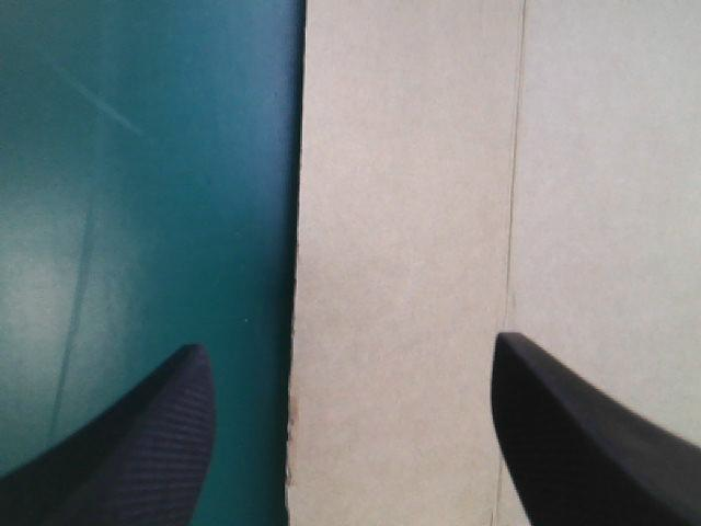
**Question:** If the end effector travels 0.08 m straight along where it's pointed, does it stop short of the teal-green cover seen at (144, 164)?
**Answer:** Yes

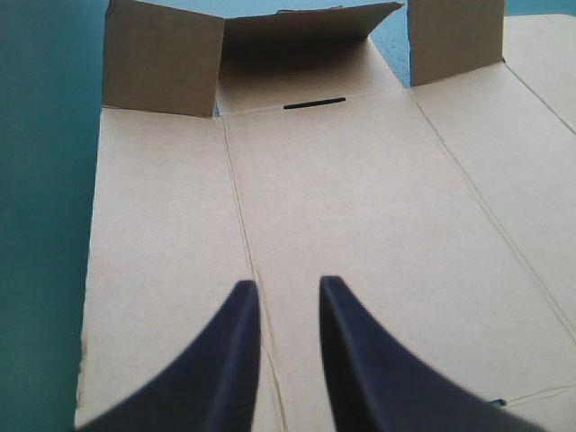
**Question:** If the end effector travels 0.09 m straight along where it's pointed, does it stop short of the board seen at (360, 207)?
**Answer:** Yes

